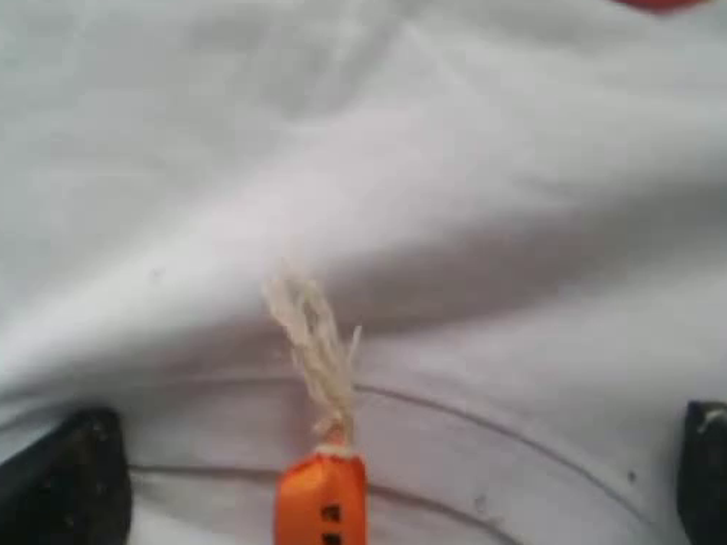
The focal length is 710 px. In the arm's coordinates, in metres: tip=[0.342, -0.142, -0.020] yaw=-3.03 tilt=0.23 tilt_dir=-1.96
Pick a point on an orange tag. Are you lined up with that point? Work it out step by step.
Orange tag: pixel (320, 525)
Where the gripper would land: (403, 460)
Gap right in the image ≈ -0.013 m
Gap up in the image ≈ -0.004 m
Image right, in the arm's axes = (cos(yaw), sin(yaw)) = (cos(-3.03), sin(-3.03)) = (-0.994, -0.111)
Image up, in the arm's axes = (-sin(yaw), cos(yaw)) = (0.111, -0.994)
Move = gap right × image right + gap up × image up = -0.013 × (-0.994, -0.111) + (-0.004) × (0.111, -0.994) = (0.012, 0.005) m
Goal = tip + move = (0.342, -0.142) + (0.012, 0.005) = (0.354, -0.137) m
Distance to move = √(0.012² + 0.005²) = 0.013 m
Lined up (within 0.02 m)? 0.013 < 0.02, so yes
